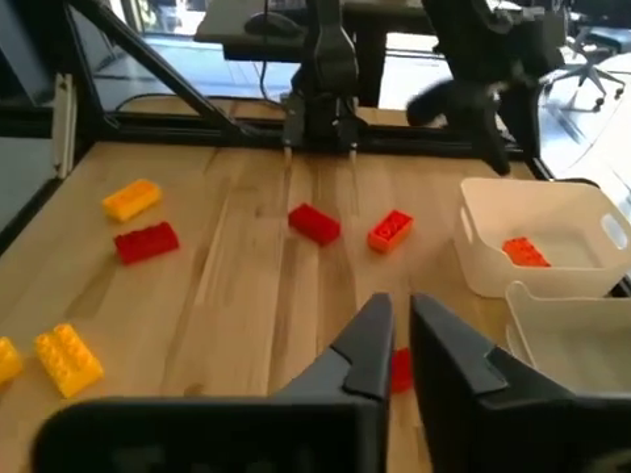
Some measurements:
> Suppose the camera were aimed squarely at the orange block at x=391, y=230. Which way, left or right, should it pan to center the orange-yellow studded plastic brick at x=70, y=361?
Left.
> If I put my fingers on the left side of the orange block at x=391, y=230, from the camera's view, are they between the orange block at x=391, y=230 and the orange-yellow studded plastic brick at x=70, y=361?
Yes.
